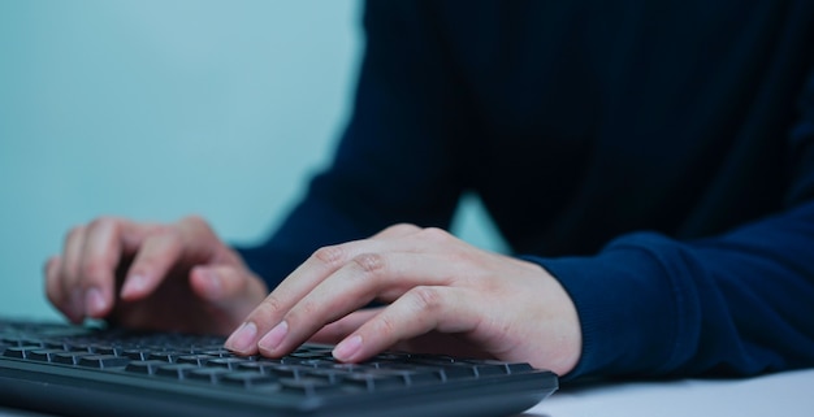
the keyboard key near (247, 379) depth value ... 26.1 inches
